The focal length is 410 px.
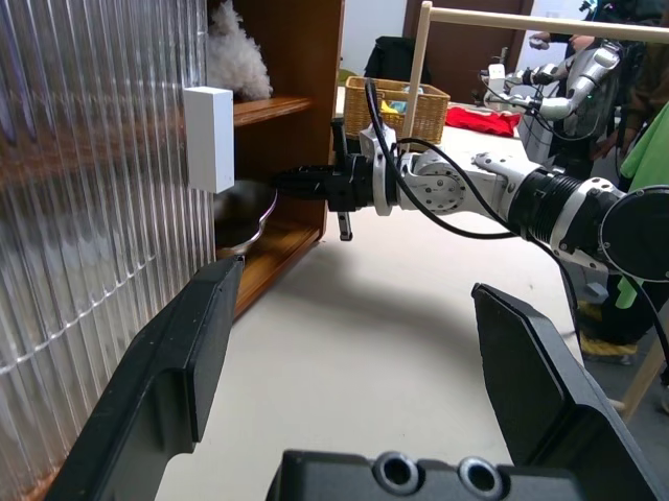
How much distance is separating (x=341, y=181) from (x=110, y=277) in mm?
241

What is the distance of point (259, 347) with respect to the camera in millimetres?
330

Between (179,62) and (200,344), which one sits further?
(179,62)

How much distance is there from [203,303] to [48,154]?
10.7 centimetres

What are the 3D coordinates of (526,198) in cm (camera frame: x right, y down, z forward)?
(15.4, -4.4, 33.3)

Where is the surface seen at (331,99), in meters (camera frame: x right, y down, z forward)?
(-0.003, -0.150, 0.405)

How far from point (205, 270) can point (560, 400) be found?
0.074 meters

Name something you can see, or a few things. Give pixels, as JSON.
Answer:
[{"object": "person", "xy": [644, 167]}, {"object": "wicker basket", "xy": [392, 95]}]

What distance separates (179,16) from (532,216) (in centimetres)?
28.1

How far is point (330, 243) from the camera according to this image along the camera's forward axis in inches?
19.32

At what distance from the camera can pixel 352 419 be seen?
0.276 m

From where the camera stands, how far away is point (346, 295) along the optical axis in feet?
1.309

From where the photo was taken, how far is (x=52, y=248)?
155 mm

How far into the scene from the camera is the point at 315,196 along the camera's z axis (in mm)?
408

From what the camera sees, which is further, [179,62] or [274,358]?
[274,358]

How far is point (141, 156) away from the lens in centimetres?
18.5

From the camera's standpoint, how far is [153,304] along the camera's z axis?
218mm
